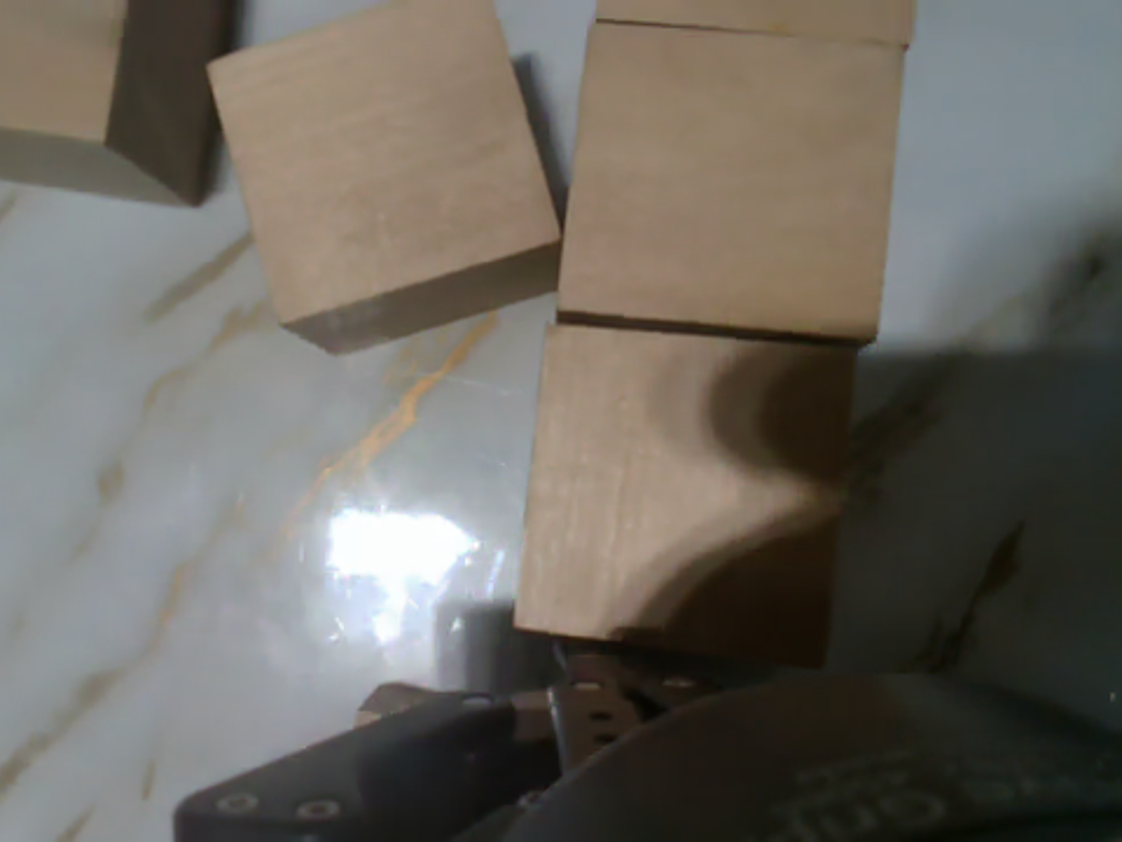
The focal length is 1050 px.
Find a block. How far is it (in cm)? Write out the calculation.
Location: (370, 106)
Edge pixels: (249, 212), (530, 132)
Size in the image = √((530 - 249)² + (212 - 132)²) = 292 px
Real size ≈ 5.9 cm
Depth = focal length · real size / size in the image = 1050 · 5.9 / 292 = 21.2 cm
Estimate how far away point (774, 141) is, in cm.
20.4
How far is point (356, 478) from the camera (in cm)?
27.0
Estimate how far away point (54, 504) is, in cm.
28.0
